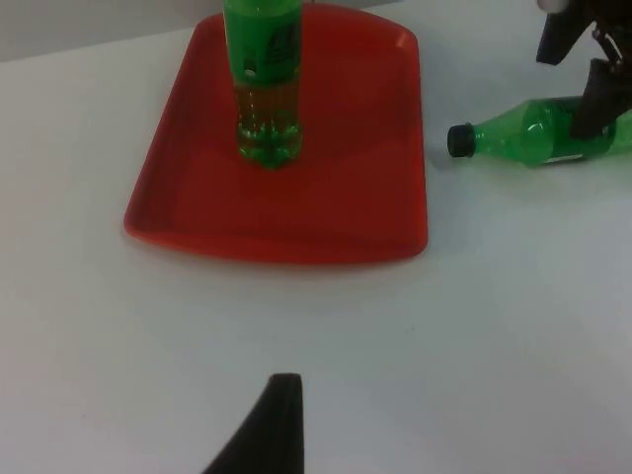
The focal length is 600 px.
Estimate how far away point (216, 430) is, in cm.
40.6
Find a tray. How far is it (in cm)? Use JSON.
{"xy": [348, 204], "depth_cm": 54.0}
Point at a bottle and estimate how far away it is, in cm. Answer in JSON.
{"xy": [262, 27], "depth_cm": 45.1}
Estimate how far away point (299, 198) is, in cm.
54.3
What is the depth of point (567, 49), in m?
0.560
